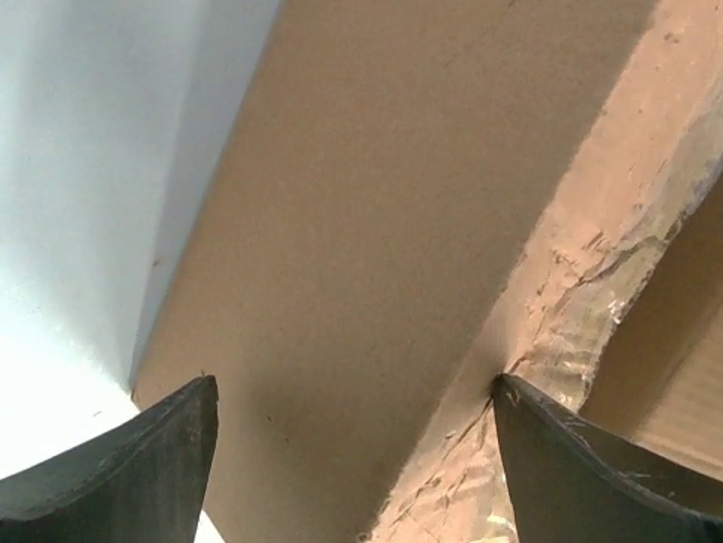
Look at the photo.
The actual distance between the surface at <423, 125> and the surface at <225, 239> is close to 7.0 cm.
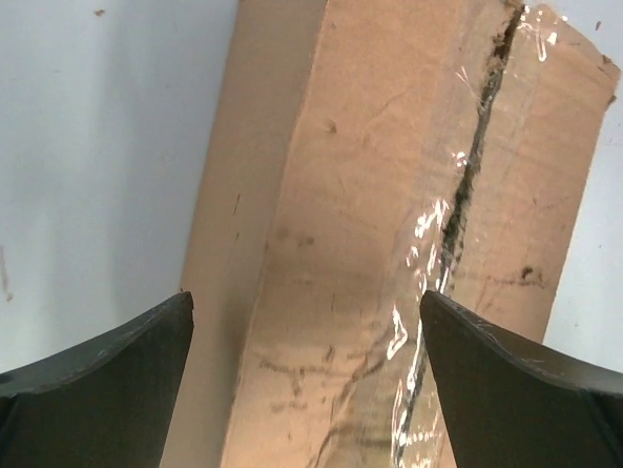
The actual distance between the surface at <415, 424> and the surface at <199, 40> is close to 20.4 cm.
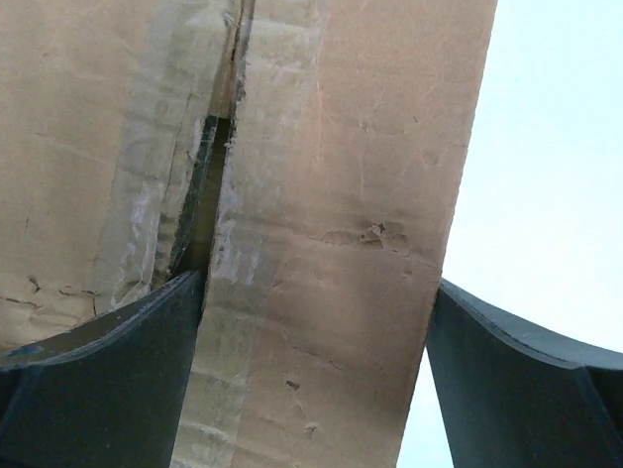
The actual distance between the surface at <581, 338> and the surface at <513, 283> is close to 5.6 cm.
